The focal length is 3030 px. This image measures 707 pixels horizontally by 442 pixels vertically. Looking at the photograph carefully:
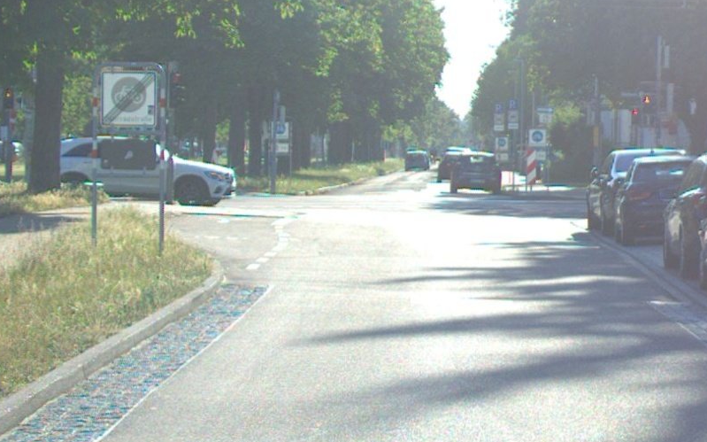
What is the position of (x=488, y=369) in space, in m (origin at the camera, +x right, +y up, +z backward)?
(0.89, -0.97, -19.85)

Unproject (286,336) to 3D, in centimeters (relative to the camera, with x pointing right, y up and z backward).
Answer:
(-50, -85, -2253)

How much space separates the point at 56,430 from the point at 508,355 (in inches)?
234

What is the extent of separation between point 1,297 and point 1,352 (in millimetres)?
3544

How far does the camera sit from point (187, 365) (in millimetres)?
19718

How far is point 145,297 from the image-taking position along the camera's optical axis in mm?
24874

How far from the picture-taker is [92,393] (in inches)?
701

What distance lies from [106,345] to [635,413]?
15.7 feet

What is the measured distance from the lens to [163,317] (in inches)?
917

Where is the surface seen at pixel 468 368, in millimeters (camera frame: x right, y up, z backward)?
(752, -961, -19792)

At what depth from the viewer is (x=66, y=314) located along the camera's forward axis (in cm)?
2145

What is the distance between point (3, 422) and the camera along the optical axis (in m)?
15.4

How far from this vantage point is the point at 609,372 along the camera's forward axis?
1959 centimetres

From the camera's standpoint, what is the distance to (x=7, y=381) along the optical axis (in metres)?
17.5

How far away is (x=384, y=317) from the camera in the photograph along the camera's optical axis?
25062 mm
